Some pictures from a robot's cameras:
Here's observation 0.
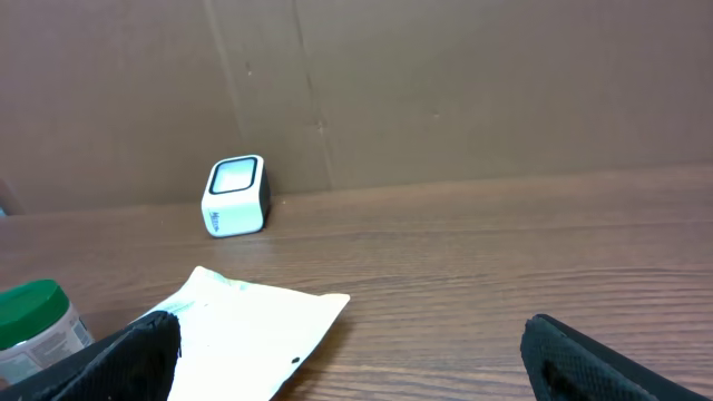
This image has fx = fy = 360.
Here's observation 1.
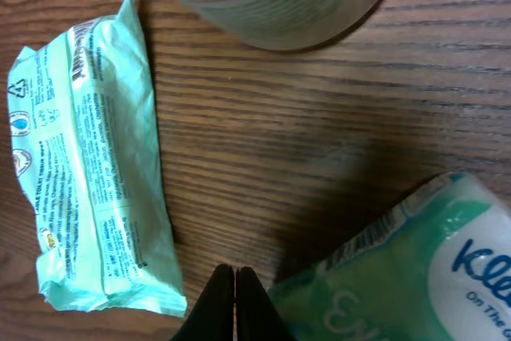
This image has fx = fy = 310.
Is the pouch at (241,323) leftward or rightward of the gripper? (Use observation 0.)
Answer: Left
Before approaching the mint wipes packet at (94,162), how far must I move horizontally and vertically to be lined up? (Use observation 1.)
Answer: Left: 5.4 cm, up: 2.5 cm
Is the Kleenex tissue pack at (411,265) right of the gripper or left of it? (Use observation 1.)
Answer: Right
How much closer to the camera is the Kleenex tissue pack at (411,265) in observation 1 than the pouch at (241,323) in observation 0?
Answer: 26.6 cm
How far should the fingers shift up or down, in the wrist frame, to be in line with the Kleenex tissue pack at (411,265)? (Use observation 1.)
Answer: Up: 1.5 cm
